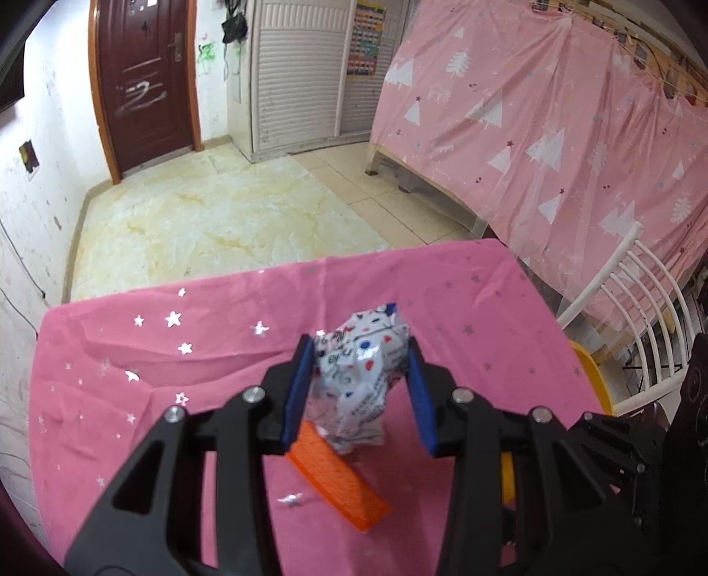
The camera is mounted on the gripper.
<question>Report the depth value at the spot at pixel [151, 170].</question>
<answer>169.4 centimetres</answer>
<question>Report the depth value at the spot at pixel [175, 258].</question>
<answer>118.0 centimetres</answer>
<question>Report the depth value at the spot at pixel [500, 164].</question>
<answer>116.0 centimetres</answer>
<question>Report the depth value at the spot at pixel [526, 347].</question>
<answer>22.5 centimetres</answer>
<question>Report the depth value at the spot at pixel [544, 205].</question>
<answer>104.1 centimetres</answer>
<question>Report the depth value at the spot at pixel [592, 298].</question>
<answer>48.3 centimetres</answer>
